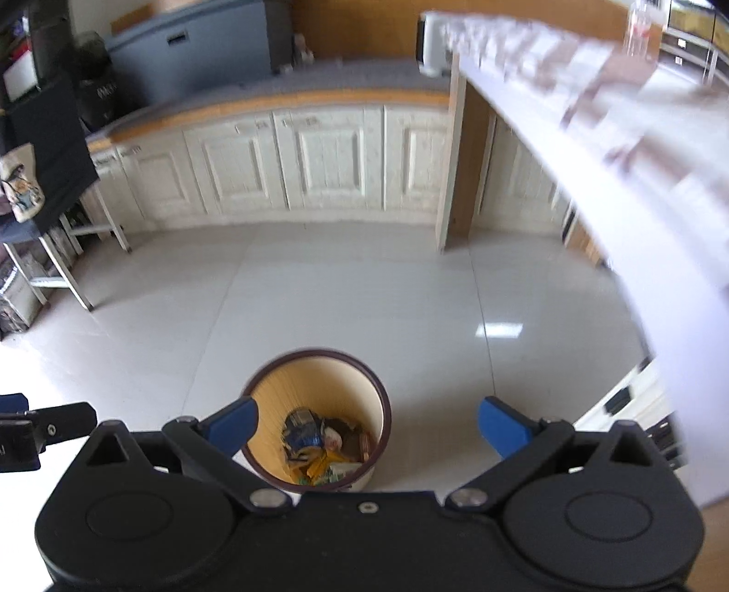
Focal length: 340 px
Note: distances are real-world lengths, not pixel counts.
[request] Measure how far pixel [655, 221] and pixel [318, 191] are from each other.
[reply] 1129 mm
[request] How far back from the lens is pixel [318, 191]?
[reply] 1155 mm
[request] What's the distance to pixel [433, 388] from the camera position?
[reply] 784 mm
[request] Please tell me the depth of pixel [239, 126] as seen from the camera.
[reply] 969 mm
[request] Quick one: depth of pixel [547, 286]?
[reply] 999 mm
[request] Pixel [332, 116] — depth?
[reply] 943 mm
